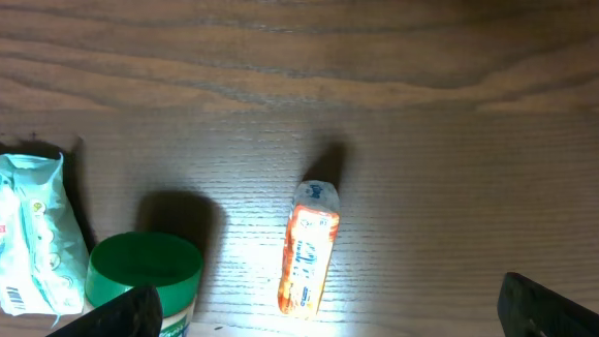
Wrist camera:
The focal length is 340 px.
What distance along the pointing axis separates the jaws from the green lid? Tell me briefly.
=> Roughly 9.8 centimeters ahead of the tips.
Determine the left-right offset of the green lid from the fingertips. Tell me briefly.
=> Should be 11.6 centimeters left.
